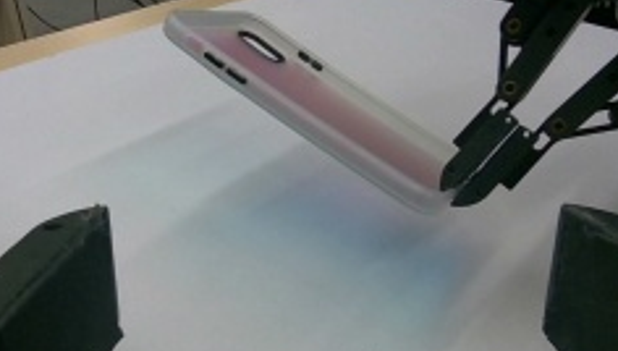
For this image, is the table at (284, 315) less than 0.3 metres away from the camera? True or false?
true
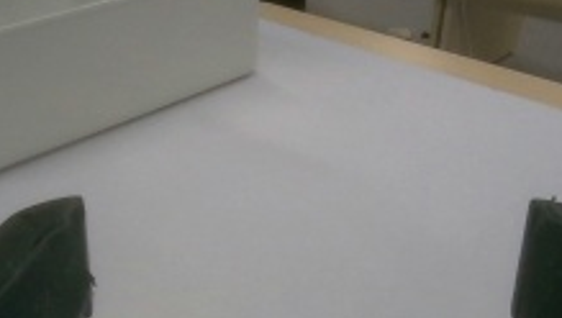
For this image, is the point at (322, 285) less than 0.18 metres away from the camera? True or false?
false
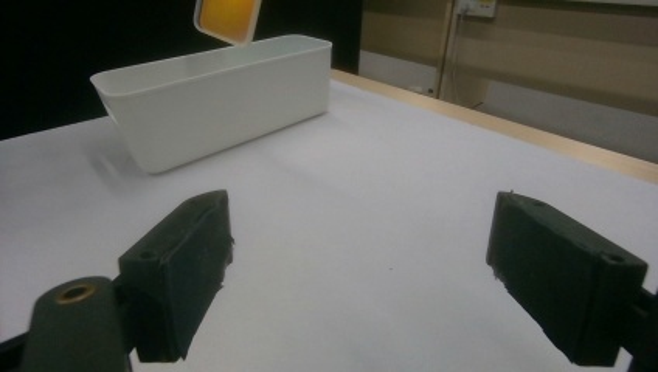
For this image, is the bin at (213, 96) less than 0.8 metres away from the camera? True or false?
true
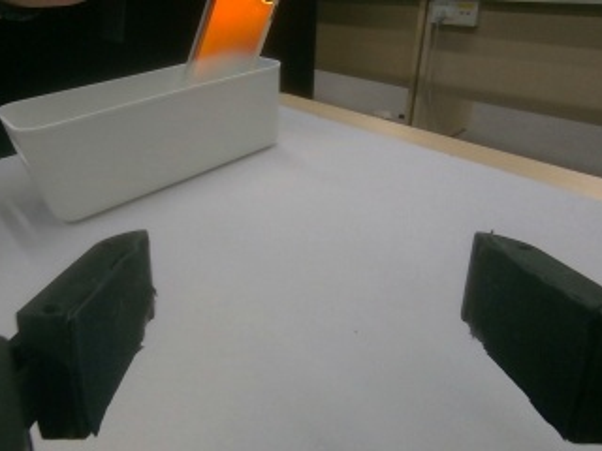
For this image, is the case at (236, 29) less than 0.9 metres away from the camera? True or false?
true
